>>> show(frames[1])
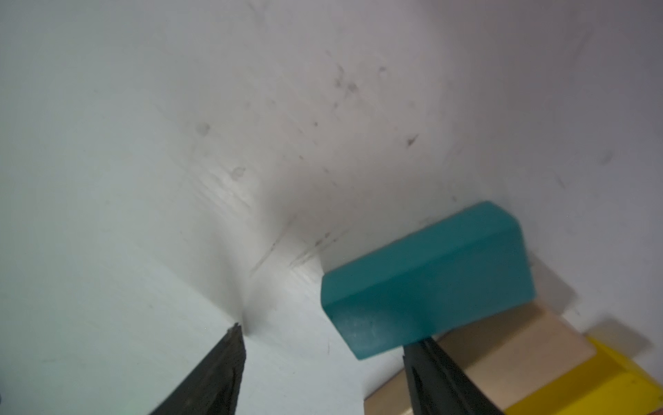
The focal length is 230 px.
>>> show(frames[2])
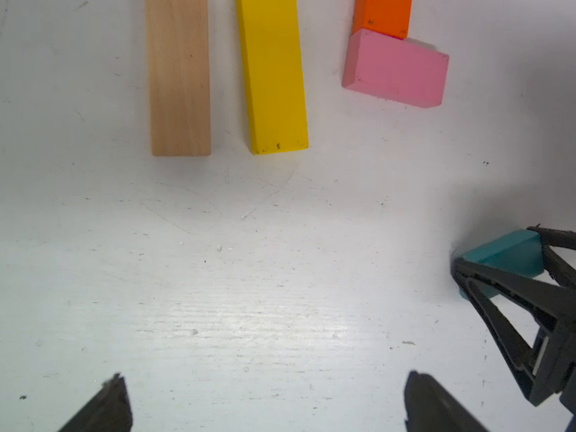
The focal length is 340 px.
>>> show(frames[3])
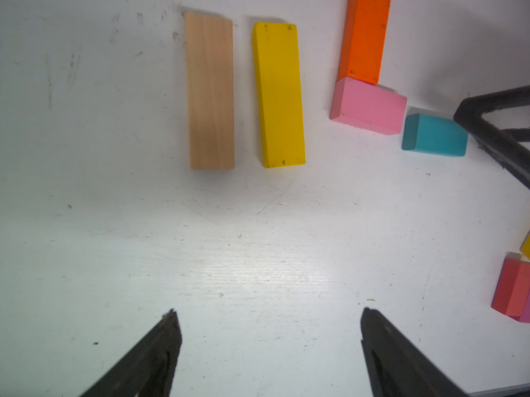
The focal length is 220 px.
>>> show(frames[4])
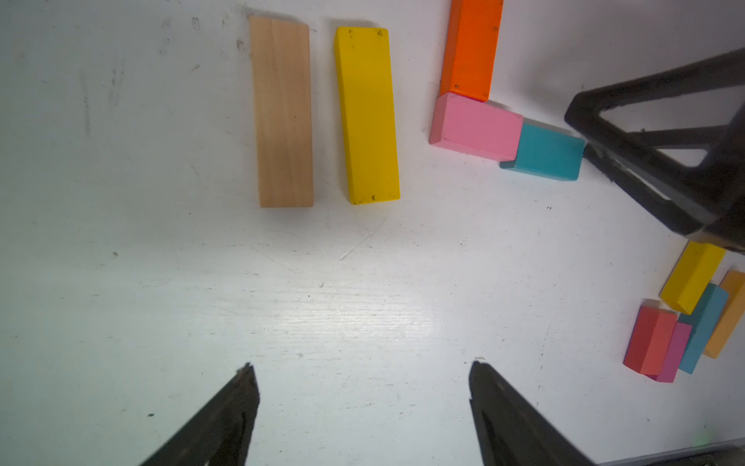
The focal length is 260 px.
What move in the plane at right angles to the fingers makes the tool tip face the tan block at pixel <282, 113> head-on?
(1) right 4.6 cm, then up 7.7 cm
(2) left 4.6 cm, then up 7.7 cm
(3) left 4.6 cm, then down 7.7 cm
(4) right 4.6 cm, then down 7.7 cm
(2) left 4.6 cm, then up 7.7 cm
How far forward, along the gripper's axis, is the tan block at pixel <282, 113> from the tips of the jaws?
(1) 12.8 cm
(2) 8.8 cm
(2) 8.8 cm
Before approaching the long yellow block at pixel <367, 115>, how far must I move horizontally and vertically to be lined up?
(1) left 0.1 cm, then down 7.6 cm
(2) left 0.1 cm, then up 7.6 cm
(2) left 0.1 cm, then up 7.6 cm
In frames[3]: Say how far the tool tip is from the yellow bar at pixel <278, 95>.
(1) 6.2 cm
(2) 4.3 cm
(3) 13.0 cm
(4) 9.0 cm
(3) 13.0 cm
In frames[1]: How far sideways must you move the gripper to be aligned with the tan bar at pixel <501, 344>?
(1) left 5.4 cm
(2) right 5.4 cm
(2) right 5.4 cm
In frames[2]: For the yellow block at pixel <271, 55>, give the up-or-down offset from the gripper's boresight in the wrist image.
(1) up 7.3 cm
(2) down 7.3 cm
(1) up 7.3 cm
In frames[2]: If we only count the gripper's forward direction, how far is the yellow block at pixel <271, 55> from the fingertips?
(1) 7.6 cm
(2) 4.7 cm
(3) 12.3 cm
(3) 12.3 cm
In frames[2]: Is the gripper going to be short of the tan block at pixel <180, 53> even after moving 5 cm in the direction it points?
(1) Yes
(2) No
(1) Yes
